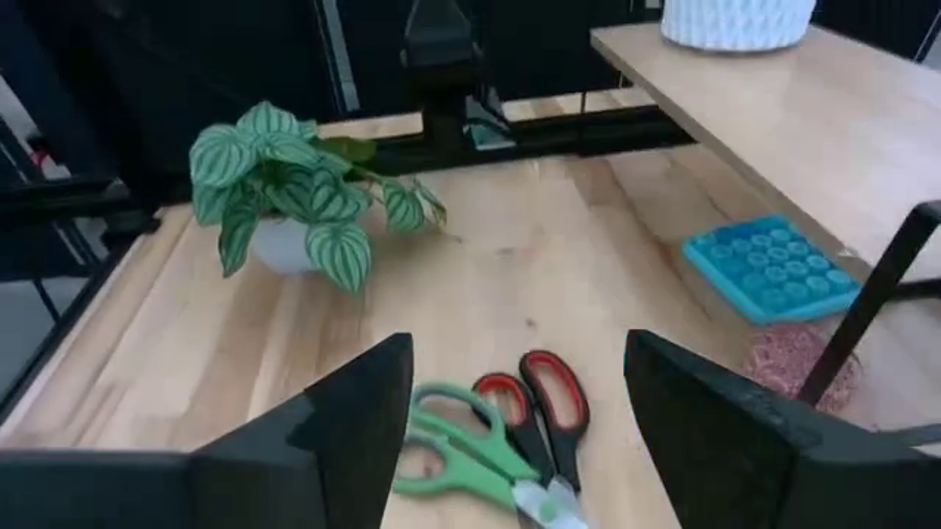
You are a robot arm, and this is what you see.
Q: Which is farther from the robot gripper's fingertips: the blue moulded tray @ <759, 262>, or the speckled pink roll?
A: the blue moulded tray
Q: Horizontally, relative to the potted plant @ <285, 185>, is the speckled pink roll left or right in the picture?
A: right
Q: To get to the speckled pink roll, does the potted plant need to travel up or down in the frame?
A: down
